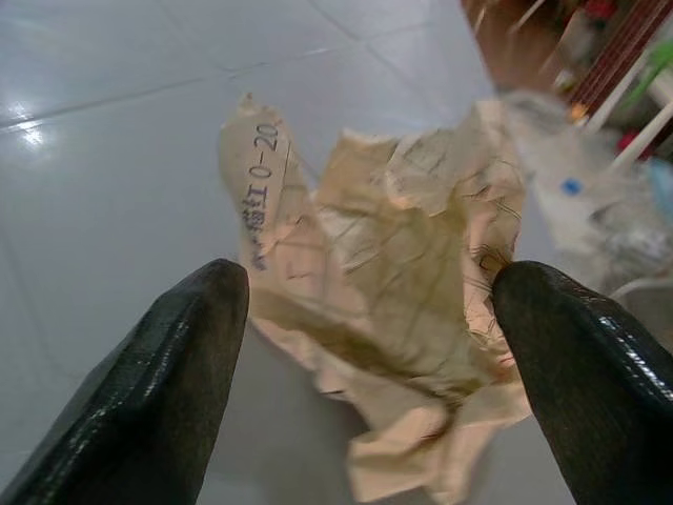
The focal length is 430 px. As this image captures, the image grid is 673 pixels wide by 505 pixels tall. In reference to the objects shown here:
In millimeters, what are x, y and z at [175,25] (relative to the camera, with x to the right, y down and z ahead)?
(-93, -132, 247)

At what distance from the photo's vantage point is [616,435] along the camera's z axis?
0.204 ft

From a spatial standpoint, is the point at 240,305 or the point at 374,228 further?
the point at 374,228

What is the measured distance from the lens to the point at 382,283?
12.8cm

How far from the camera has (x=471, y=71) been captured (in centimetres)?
29.6

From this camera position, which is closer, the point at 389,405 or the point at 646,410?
the point at 646,410

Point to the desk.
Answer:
[125,136]

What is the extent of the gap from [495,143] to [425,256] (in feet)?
0.12

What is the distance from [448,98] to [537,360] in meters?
0.22

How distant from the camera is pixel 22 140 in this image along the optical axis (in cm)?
17.2

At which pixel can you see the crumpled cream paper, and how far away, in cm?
(405, 284), 12.5 cm

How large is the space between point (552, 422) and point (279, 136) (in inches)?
3.61

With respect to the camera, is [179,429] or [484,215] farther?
[484,215]

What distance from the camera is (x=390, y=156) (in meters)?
0.14

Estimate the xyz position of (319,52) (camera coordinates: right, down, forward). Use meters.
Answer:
(-0.010, -0.121, 0.257)

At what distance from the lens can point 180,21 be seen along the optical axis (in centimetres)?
25.0

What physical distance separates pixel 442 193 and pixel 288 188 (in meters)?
0.04

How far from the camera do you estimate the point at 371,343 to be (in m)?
0.12

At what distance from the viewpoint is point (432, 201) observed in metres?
0.12
